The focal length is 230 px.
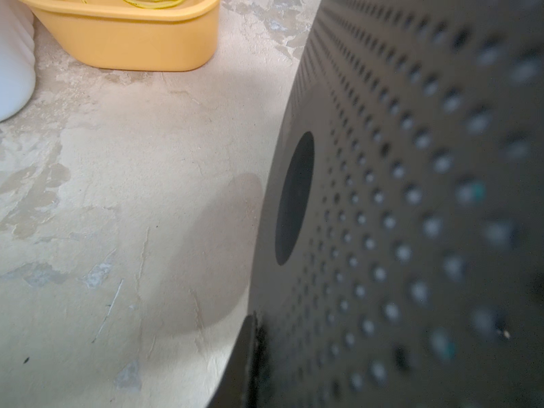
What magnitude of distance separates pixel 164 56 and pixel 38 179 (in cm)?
14.0

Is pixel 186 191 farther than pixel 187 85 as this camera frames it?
No

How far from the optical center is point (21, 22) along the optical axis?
17.8 centimetres

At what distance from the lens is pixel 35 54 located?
0.203 m

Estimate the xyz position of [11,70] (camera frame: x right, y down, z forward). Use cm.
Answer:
(-19.4, -9.3, 16.2)

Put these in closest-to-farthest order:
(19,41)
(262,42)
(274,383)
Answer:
(274,383)
(19,41)
(262,42)

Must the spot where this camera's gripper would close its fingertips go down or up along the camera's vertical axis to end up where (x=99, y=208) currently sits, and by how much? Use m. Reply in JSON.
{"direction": "up", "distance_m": 0.045}

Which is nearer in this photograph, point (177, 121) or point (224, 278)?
point (224, 278)

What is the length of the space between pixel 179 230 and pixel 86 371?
10.3cm

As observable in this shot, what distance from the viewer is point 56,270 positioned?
16.4cm

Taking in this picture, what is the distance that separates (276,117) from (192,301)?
0.176 meters

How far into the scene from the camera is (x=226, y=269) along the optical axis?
0.186 m

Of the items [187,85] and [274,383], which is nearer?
[274,383]

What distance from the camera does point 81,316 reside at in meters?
0.160

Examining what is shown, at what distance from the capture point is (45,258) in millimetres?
164

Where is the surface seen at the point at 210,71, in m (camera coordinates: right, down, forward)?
(-0.064, -0.130, 0.233)

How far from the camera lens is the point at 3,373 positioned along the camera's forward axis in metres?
0.144

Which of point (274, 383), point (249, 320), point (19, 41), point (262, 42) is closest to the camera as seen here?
point (274, 383)

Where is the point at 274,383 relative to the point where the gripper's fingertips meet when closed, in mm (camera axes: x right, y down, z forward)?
(4, 1, -28)

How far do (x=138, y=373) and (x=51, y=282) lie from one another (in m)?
0.087

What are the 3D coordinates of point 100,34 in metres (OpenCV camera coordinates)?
(-0.132, -0.122, 0.168)

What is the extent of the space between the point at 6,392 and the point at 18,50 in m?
0.224

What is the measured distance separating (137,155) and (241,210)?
101 millimetres

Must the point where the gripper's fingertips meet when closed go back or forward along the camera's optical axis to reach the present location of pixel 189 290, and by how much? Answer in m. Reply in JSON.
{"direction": "forward", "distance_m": 0.081}

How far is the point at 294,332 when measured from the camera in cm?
7.0

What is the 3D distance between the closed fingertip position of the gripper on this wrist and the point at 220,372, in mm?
102

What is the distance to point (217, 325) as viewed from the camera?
6.85 inches
